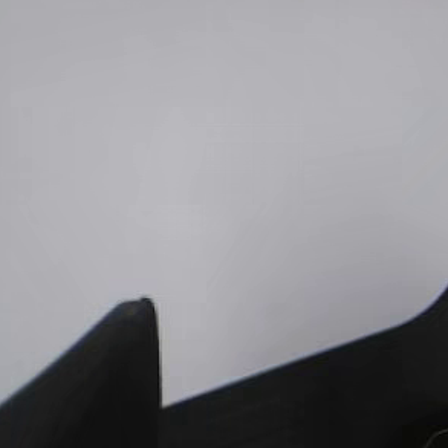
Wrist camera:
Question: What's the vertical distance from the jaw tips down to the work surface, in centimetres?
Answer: 19.9 cm

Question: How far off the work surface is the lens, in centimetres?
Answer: 32.3 cm

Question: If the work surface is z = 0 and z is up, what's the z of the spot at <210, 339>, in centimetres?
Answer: 0.0 cm

